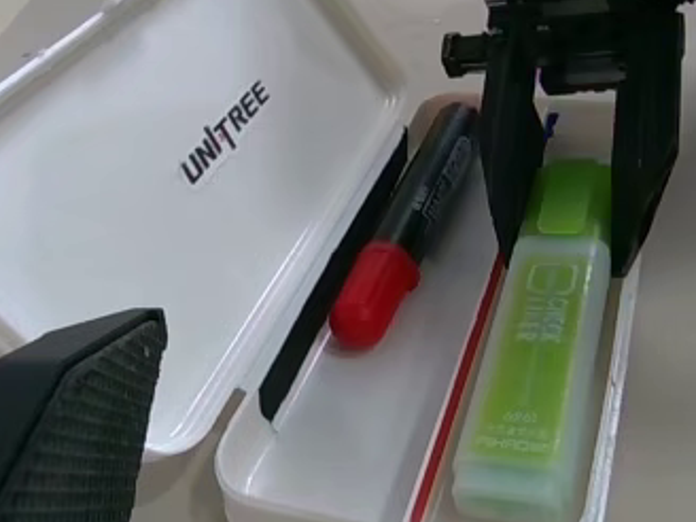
The z-distance from the camera to the point at (342, 128) is 28.2 cm.
The distance from the camera to the green highlighter located at (544, 355) is 19.6 cm.
From where the picture was taken, the point at (96, 122) is about 20.2 cm away.
distance from the red marker located at (408, 213) to the green highlighter located at (544, 355) is roughly 7.5 cm
